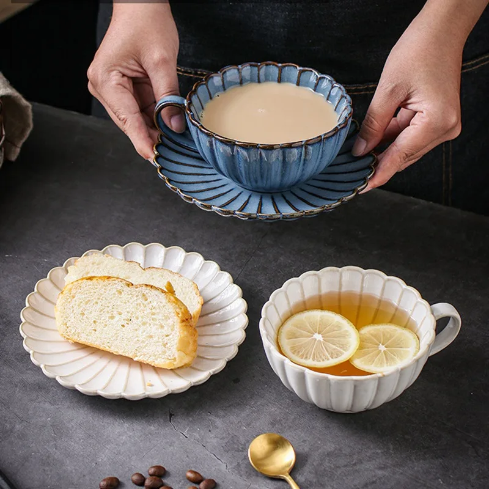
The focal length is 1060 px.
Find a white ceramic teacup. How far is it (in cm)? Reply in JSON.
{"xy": [353, 386], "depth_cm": 65.2}
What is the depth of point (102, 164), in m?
0.924
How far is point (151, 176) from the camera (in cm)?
90.9
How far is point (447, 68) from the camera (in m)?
0.771
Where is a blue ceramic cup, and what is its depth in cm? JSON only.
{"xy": [257, 155], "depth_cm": 70.9}
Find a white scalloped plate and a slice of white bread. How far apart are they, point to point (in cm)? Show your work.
White scalloped plate: pixel (124, 369), depth ≈ 71.7 cm
Slice of white bread: pixel (128, 321), depth ≈ 72.8 cm
Offset across the image ≈ 3.2 cm
Depth offset = 72.8 − 71.7 = 1.1 cm
Distance = √(offset across the image² + depth offset²) = √(3.2² + 1.1²) = 3.4 cm
